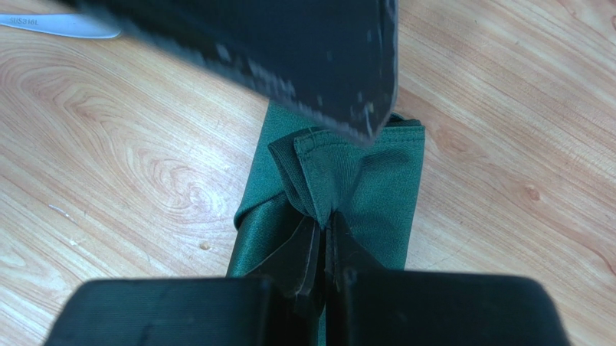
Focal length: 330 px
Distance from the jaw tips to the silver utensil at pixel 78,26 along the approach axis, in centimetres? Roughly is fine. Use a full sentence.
To be level with the silver utensil at pixel 78,26, the gripper must still advance 10 centimetres.
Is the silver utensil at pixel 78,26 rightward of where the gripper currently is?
no
